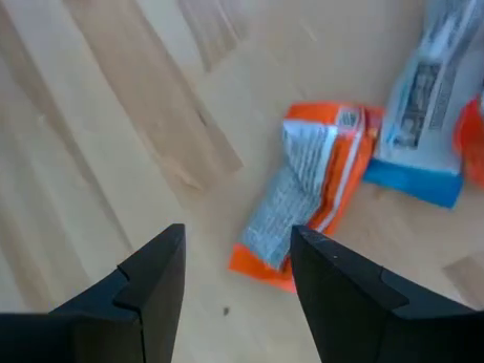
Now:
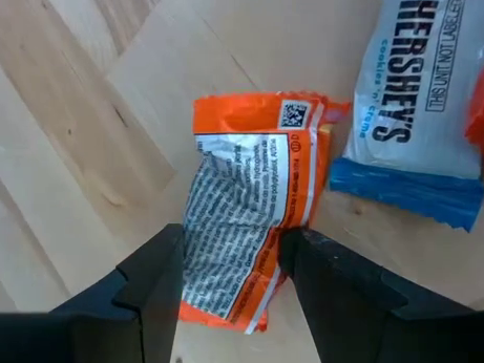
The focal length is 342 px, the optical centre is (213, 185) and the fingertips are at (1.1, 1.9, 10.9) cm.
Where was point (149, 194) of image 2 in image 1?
[219, 179]
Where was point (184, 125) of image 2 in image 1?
[256, 129]
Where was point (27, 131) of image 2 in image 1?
[117, 121]
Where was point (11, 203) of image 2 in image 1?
[91, 177]
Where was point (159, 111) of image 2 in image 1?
[235, 117]
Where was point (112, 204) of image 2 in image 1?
[186, 184]
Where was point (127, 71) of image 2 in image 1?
[212, 86]
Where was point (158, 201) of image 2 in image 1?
[225, 185]
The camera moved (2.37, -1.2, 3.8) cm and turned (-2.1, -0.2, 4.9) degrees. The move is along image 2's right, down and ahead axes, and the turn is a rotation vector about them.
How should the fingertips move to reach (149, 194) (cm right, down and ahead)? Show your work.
Same point in image 1: (219, 179)
Lens distortion: small
With the camera's turn undone = (219, 179) rotated by (2.1, 0.2, -4.9) degrees = (219, 166)
Disparity in x = 219 - 149 = 70 px
Pixels from centre = 219 - 213 = 6 px
Depth = (focal length · move right - pixels from centre · move ahead) / disparity = (342 · 2.37 - 6 · 3.8) / 70 = (810.54 - 22.8) / 70 = 787.74 / 70 = 11.3 cm
Right of the camera = (x - centre x) · depth / focal length = (149 - 213) · 11.3 / 342 = -2.1 cm
Down from the camera = (y - centre y) · depth / focal length = (194 - 185) · 11.3 / 342 = 0.3 cm
From the fingertips = (right, down, depth) - fingertips = (-2.1, 0.3, 11.3) - (1.1, 1.9, 10.9) = (-3.2, -1.6, 0.4) cm
Between the fingers? maybe
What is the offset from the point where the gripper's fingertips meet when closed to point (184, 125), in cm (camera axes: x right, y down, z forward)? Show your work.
Same point in image 1: (256, 129)
Lens distortion: small
With the camera's turn undone = (256, 129) rotated by (2.1, 0.2, -4.9) degrees = (252, 112)
Disparity in x = 252 - 184 = 68 px
Pixels from centre = 252 - 213 = 39 px
Depth = (focal length · move right - pixels from centre · move ahead) / disparity = (342 · 2.37 - 39 · 3.8) / 68 = (810.54 - 148.2) / 68 = 662.34 / 68 = 9.7 cm
Right of the camera = (x - centre x) · depth / focal length = (184 - 213) · 9.7 / 342 = -0.8 cm
Down from the camera = (y - centre y) · depth / focal length = (125 - 185) · 9.7 / 342 = -1.7 cm
From the fingertips = (right, down, depth) - fingertips = (-0.8, -1.7, 9.7) - (1.1, 1.9, 10.9) = (-1.9, -3.6, -1.2) cm
Between the fingers? no
